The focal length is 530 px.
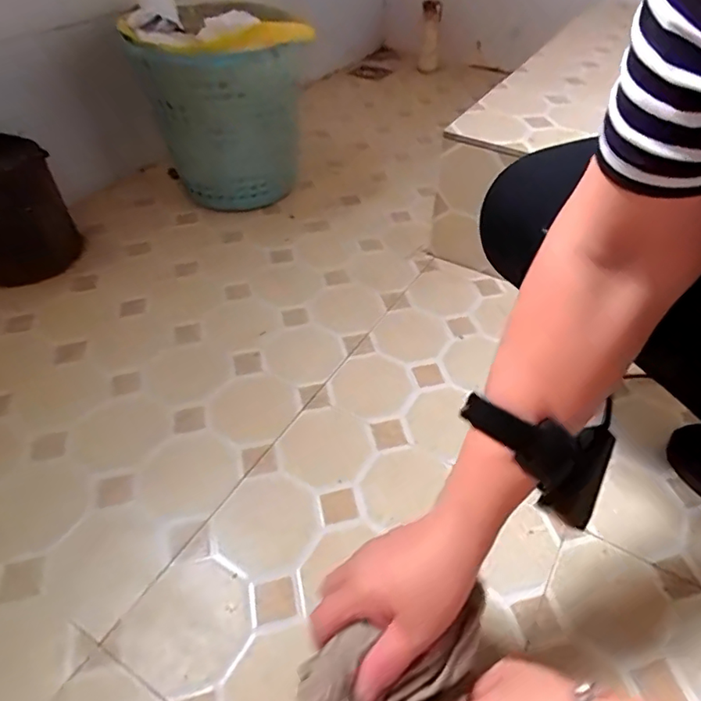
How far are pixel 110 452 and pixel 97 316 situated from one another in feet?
0.689

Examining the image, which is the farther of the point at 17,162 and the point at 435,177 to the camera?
the point at 435,177

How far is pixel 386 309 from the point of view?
0.714 m

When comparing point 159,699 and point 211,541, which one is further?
point 211,541

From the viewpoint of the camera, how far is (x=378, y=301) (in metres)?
0.722

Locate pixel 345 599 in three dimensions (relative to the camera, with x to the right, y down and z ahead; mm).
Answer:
(-2, 162, 357)

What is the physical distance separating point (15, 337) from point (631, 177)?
690mm

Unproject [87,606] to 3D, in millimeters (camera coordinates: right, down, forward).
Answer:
(-220, 214, 470)

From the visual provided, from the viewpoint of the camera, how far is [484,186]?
72.2 cm

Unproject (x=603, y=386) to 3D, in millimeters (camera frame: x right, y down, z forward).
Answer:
(162, 23, 332)

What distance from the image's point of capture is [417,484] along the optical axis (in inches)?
21.02

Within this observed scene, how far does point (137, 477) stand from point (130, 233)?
16.58 inches

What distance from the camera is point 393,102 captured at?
1203 millimetres

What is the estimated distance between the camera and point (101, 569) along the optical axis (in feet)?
1.617

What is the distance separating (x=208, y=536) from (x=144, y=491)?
88 mm

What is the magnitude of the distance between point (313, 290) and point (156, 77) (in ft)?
1.142

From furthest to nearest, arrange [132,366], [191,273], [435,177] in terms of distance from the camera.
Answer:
1. [435,177]
2. [191,273]
3. [132,366]

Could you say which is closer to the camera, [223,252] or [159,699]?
[159,699]

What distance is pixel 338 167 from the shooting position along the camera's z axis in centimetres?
99.6

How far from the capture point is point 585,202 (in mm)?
314

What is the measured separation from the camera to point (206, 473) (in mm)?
550

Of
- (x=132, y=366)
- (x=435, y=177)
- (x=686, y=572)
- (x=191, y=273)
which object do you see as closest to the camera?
(x=686, y=572)

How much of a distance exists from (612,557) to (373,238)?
0.557 metres
